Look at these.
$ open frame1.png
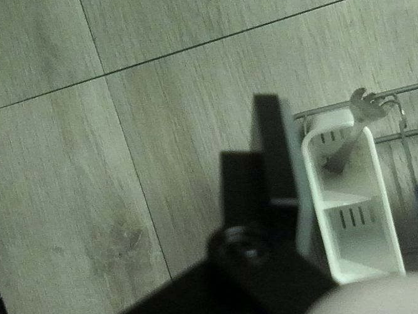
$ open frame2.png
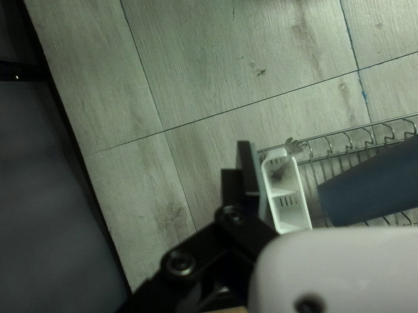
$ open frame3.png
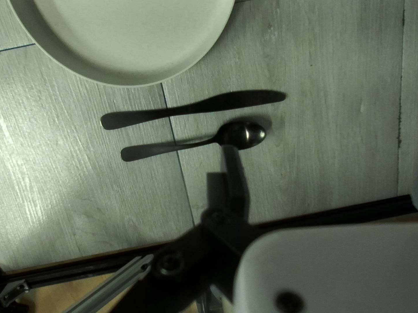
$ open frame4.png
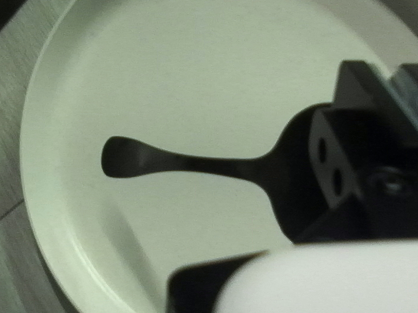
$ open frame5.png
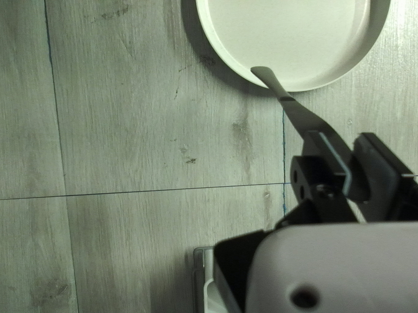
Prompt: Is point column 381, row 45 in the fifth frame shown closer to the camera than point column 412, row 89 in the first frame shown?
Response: Yes

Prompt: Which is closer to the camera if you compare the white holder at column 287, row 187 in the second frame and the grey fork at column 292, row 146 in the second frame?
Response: white holder

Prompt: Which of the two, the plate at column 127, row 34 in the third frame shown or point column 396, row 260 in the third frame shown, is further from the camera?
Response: plate at column 127, row 34 in the third frame shown

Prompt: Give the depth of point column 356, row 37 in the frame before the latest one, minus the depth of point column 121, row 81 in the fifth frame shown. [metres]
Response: -0.084

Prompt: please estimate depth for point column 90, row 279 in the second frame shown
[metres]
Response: 0.558

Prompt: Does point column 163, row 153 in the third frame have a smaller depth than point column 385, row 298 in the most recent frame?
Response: No

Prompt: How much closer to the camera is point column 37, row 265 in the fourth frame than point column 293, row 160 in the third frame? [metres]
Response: 0.064

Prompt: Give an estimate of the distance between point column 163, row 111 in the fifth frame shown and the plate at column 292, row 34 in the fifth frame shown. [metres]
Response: 0.202

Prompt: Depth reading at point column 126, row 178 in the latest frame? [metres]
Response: 0.440

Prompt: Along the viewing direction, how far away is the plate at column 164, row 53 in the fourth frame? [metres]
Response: 0.364

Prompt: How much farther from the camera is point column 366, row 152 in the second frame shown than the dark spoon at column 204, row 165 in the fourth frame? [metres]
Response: 0.133

